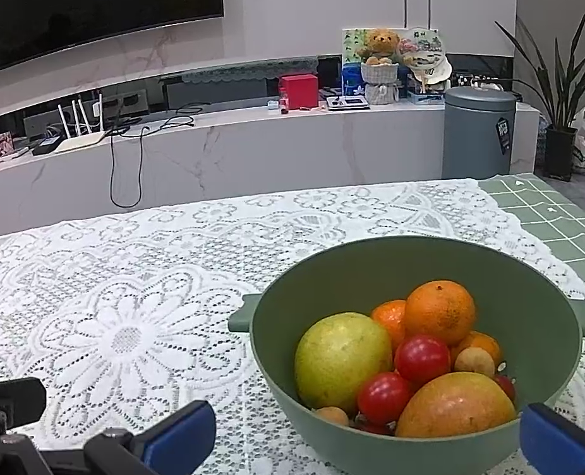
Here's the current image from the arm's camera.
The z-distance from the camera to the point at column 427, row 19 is 1.74 m.
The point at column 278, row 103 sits 1.83 m from the camera.
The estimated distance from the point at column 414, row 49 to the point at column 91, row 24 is 1.27 m.
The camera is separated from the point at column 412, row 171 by 1.74 m.
